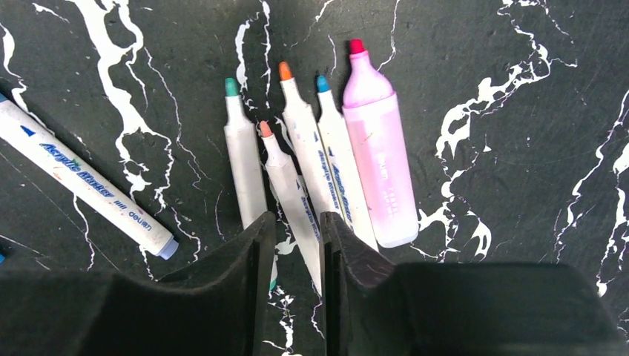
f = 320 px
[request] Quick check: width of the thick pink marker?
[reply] 2.3 cm
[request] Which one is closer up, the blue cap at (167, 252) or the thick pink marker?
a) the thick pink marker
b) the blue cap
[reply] a
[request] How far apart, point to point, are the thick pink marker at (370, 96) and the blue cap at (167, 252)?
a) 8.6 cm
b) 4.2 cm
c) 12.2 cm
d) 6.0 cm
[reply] c
